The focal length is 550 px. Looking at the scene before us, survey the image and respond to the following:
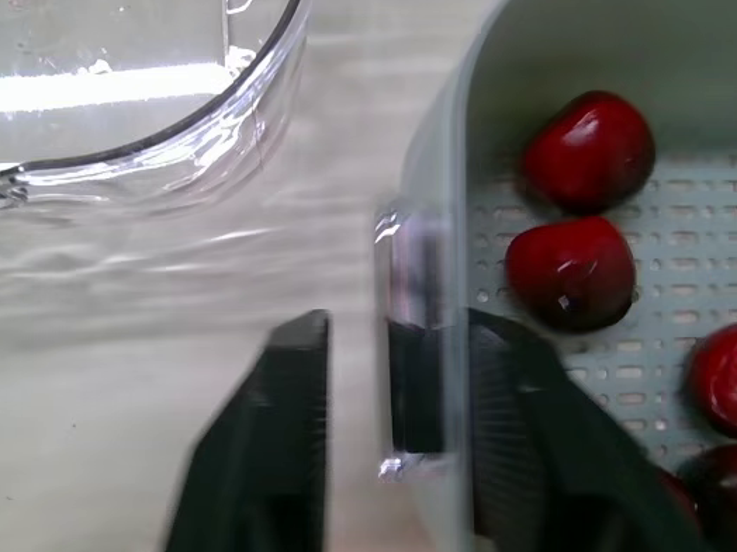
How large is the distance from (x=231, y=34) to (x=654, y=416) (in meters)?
0.155

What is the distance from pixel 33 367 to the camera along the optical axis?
142 millimetres

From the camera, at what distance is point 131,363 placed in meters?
0.145

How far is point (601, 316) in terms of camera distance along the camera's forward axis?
0.436 ft

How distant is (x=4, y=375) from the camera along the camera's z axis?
14.1 centimetres

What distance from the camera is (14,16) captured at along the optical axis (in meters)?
0.145

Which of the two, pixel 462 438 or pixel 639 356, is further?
pixel 639 356

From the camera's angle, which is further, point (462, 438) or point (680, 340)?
point (680, 340)

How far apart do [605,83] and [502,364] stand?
0.087 metres

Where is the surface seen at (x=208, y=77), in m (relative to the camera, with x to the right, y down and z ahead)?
(-0.044, -0.054, 0.149)

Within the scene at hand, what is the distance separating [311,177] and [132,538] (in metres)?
0.108

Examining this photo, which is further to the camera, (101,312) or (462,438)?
(101,312)

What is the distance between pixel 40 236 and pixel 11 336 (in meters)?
0.028

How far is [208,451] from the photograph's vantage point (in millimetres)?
65

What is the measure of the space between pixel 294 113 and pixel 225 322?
6.1 cm

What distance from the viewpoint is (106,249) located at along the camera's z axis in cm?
14.5

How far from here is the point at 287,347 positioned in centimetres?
7.8

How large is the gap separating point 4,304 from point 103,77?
6.6 cm

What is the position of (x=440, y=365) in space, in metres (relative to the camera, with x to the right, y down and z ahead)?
(0.011, 0.014, 0.088)

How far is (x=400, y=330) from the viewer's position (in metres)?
0.088

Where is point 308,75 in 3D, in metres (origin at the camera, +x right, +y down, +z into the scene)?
(-0.017, -0.056, 0.153)
